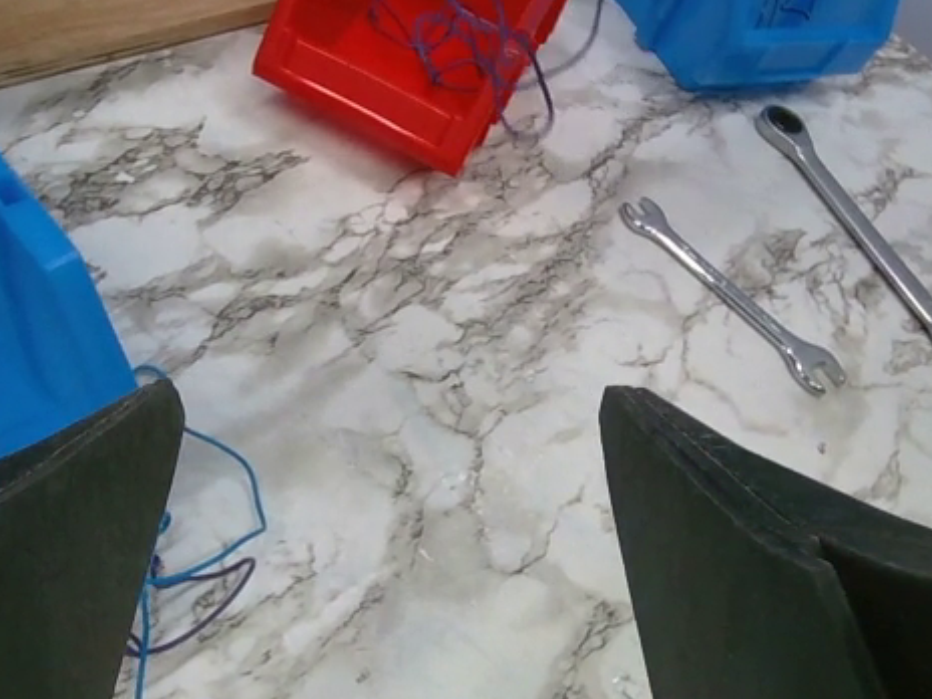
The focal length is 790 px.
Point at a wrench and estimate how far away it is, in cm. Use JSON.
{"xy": [810, 360], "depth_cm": 42.0}
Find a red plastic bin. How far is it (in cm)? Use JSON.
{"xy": [324, 53], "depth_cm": 39.7}
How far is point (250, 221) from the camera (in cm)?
38.0
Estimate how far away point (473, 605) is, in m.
0.304
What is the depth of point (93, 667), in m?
0.108
